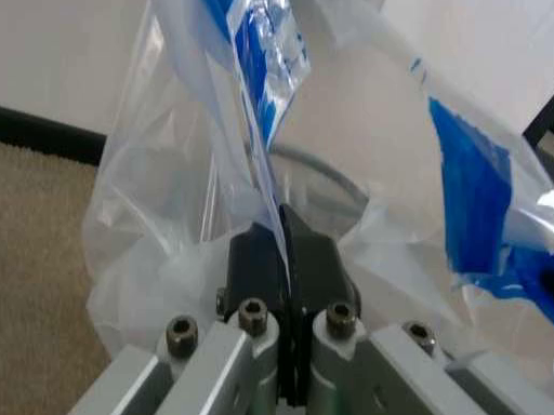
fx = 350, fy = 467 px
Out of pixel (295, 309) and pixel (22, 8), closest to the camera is pixel (295, 309).
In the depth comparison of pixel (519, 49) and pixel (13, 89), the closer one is pixel (13, 89).
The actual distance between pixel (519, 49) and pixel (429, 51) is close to 153 mm.
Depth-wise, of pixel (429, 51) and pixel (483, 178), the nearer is pixel (483, 178).
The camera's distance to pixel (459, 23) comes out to 546 mm.
